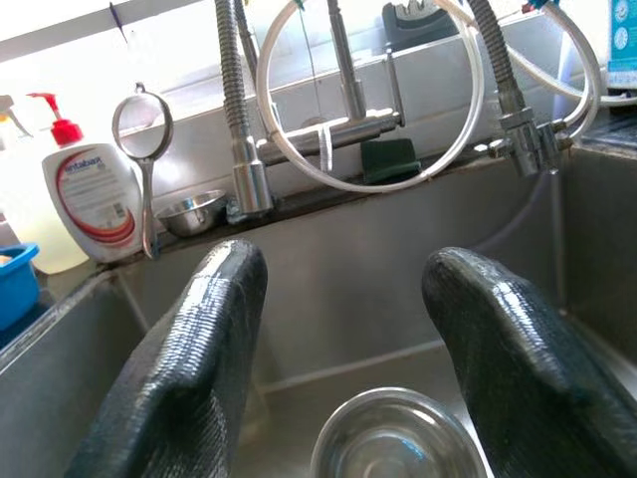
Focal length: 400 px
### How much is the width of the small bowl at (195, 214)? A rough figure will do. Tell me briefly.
The breadth of the small bowl at (195, 214) is about 0.07 m.

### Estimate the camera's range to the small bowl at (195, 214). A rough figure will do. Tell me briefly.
The small bowl at (195, 214) has a depth from the camera of 0.46 m.

